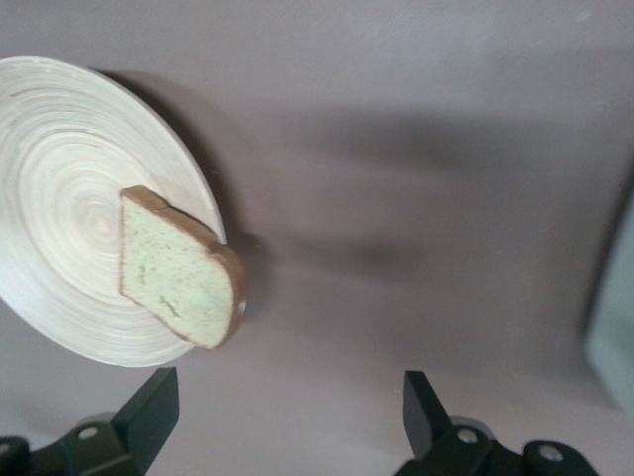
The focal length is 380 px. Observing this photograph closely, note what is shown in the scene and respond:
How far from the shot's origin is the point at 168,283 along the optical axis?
337 millimetres

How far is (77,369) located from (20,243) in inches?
7.39

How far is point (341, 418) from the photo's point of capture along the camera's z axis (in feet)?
1.36

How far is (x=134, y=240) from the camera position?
342mm

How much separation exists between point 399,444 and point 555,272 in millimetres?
244

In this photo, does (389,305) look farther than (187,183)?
Yes

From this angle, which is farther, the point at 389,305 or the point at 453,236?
the point at 389,305

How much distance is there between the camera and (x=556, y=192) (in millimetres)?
281

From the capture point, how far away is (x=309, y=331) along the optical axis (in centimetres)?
38.1

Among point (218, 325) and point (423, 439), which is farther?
point (218, 325)

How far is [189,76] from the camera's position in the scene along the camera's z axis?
31.5 centimetres

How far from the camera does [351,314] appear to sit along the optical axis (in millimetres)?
363

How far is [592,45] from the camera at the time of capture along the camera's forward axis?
24.4 centimetres

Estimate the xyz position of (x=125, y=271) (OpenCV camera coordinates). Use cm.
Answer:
(-18.3, 3.0, 36.0)

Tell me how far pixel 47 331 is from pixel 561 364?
1.697 ft

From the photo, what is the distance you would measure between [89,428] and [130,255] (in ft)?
0.89

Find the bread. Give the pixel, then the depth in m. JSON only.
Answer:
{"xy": [178, 269], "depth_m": 0.326}

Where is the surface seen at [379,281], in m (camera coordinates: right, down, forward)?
(0.054, 0.037, 0.342)
